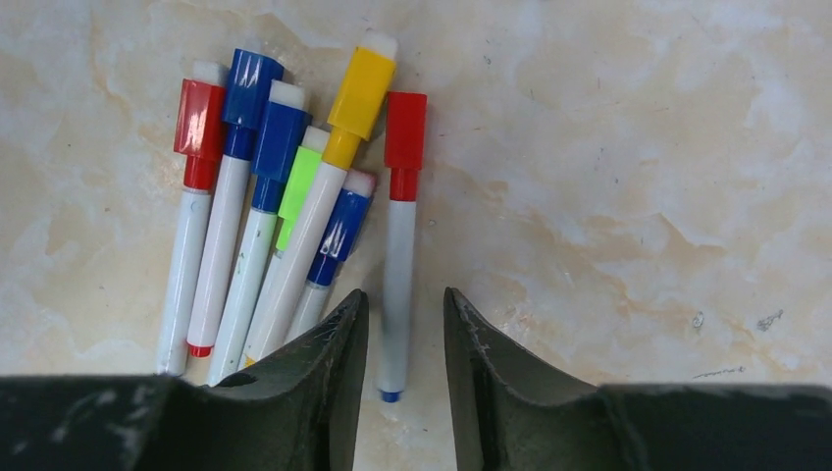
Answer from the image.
Before I go further, how long is the yellow cap at (371, 69)? 3.5 centimeters
What is the distance between the camera and the red cap at (405, 103)? 13.0 centimeters
Longest side of the red cap at (405, 103) — how long? 3.3 centimeters
With the gripper opened to 3 centimeters, will the red cap at (405, 103) fit between the fingers? Yes
What's the depth to the marker at (255, 69)? 13.0 centimeters
teleop here, will the yellow cap at (371, 69) fit between the pads at 3 centimeters open? Yes
